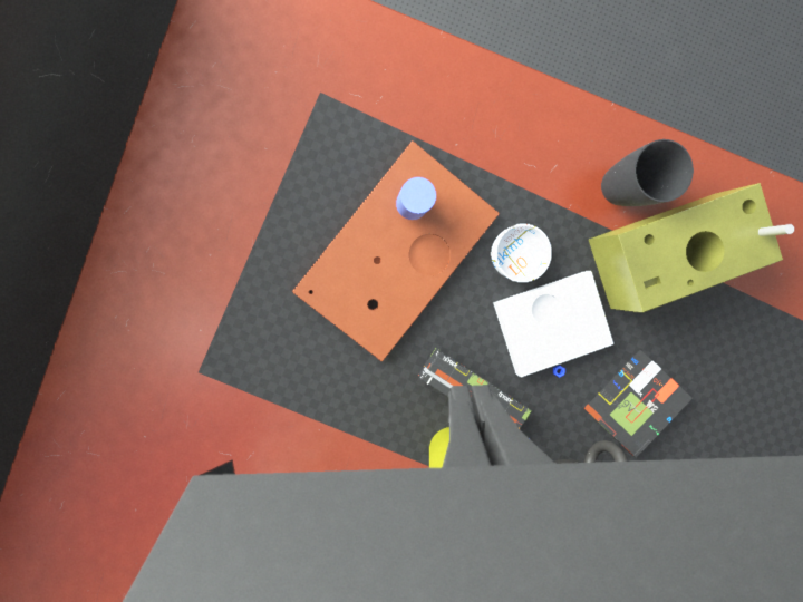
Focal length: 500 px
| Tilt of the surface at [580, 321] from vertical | 90° |
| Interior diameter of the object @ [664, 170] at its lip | 2 inches |
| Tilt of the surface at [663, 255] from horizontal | 0° |
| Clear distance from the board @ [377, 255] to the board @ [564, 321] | 2 inches |
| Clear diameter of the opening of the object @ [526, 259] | 2 inches |
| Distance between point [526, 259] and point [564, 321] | 3 inches |
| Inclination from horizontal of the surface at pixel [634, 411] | 11° |
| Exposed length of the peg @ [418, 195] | 2 inches |
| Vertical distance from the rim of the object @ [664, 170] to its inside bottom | 3 inches |
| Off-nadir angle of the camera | 6° |
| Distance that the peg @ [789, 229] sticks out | 1 inch |
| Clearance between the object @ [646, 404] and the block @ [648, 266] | 2 inches |
